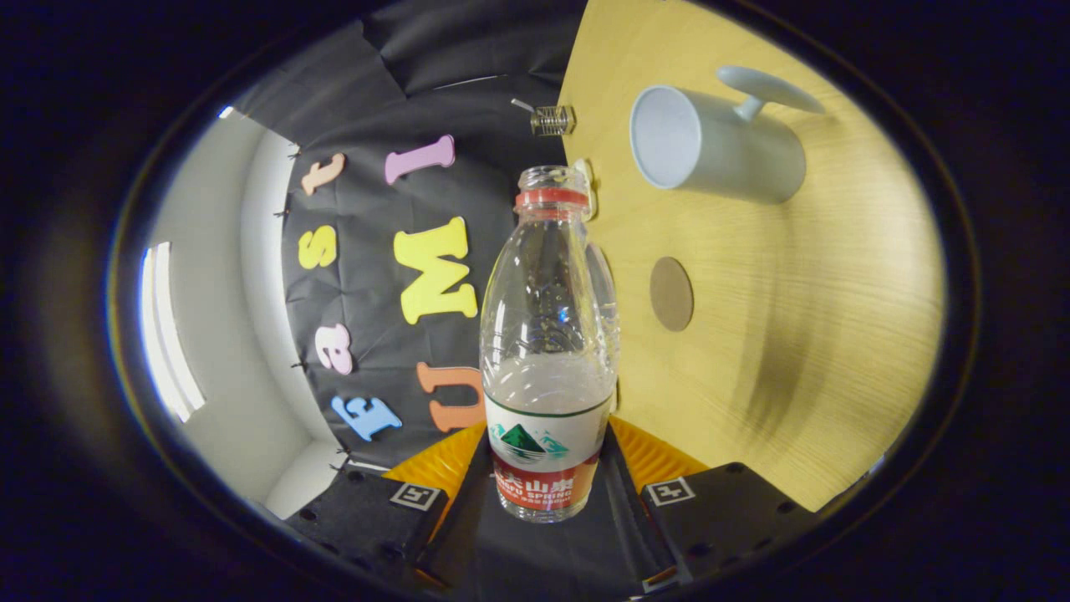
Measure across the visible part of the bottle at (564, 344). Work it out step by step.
True span ~ 5.3 cm
Opposite edges: (481, 344), (616, 344)
Span in pixels = 616 - 481 = 135 px
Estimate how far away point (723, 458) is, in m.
0.233
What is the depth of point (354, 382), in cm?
94.3
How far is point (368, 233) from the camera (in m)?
0.845
